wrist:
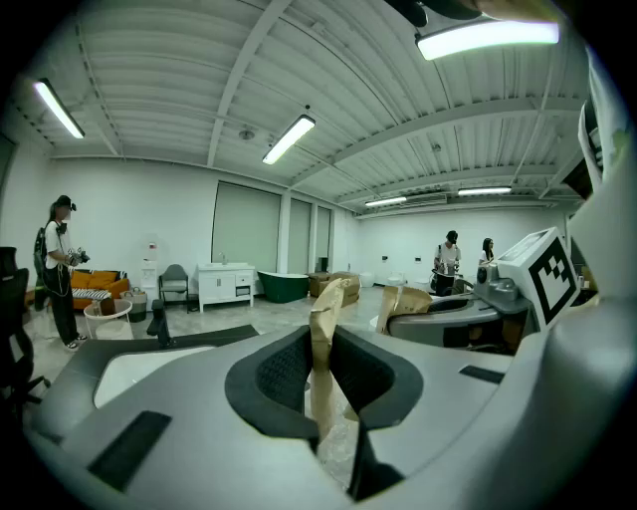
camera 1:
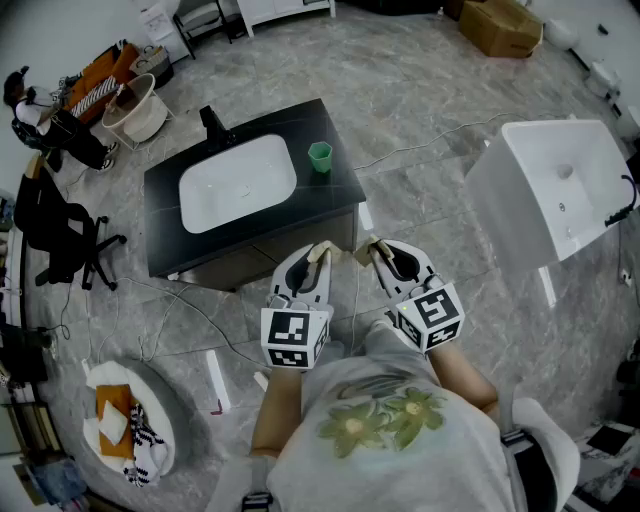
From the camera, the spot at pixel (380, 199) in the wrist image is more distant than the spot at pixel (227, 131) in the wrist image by 227 cm.
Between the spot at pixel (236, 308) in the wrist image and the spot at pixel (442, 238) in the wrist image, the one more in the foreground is the spot at pixel (236, 308) in the wrist image.
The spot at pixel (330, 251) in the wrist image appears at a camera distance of 536 cm.
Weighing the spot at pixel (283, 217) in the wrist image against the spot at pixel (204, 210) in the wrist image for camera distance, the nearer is the spot at pixel (204, 210) in the wrist image.
